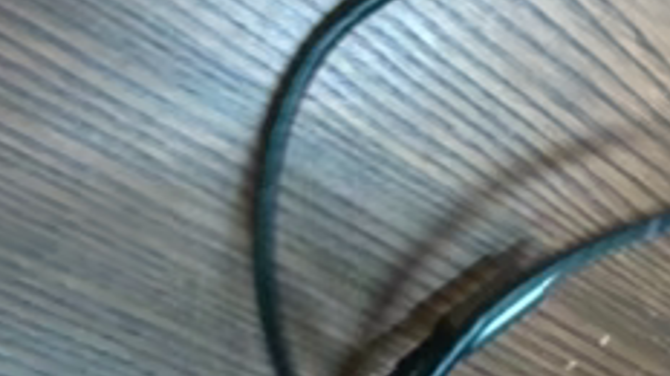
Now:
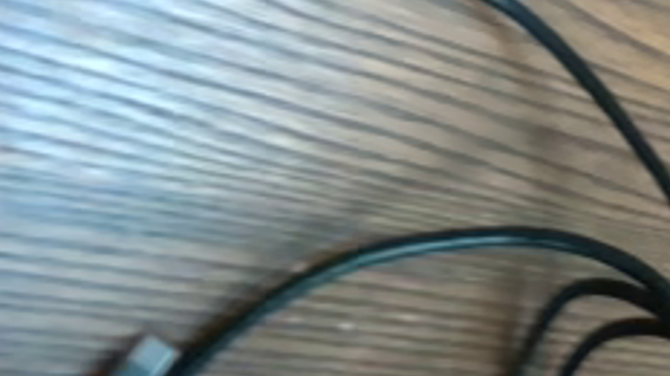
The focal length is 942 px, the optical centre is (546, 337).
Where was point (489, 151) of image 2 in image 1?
out of view
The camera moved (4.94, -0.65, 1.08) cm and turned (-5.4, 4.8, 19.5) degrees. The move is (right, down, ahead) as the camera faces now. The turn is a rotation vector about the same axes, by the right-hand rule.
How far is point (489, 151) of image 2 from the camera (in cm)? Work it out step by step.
Same point in image 1: out of view, so can't triangulate
Depth ~ 24.9 cm
